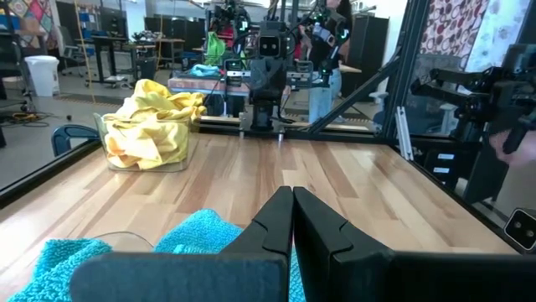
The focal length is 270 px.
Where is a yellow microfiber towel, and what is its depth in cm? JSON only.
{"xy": [146, 137], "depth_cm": 48.8}
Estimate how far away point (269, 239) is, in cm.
6.4
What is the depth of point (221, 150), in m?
0.652
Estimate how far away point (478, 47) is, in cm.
179.5
